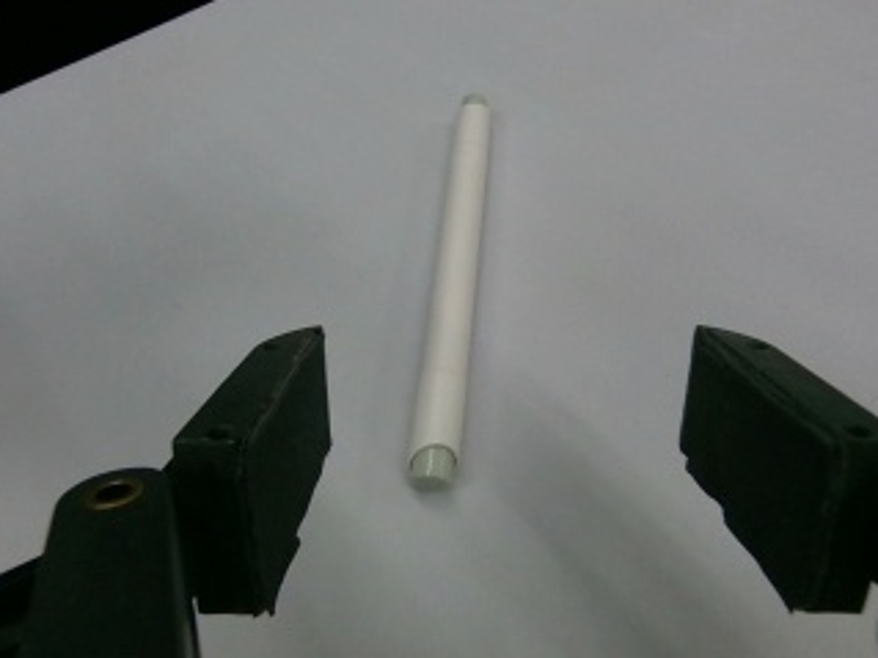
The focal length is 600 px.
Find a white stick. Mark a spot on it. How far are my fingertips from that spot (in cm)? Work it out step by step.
Where the fingertips would meet: at (502, 373), depth ≈ 11.2 cm
White stick: at (439, 422), depth ≈ 14.5 cm
Ahead = object depth − fingertip depth = 14.5 − 11.2 = 3.3 cm
Right of the fingertips ≈ -1.3 cm
Down from the fingertips ≈ 1.4 cm
Straight-line distance = √(ahead² + right² + down²) = √(3.3² + (-1.3)² + 1.4²) = 3.8 cm
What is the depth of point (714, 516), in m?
0.134
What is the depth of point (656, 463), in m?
0.142
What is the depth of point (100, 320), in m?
0.184
